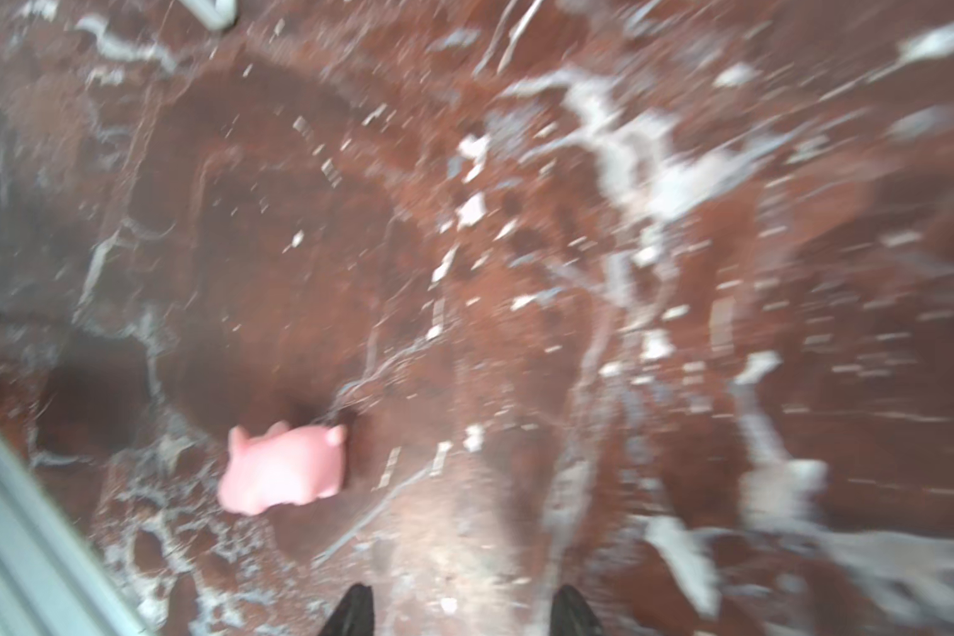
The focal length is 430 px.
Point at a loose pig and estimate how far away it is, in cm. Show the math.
Pixel: (282, 470)
Edges: (225, 467), (345, 470)
Apparent size = sqrt((345 - 225)^2 + (470 - 467)^2) = 120 px
Physical size: about 4.4 cm
Distance = focal length * physical size / apparent size = 430 * 4.4 / 120 = 15.8 cm
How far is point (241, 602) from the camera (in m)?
0.181
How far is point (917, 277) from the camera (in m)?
0.118
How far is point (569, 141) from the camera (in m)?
0.157
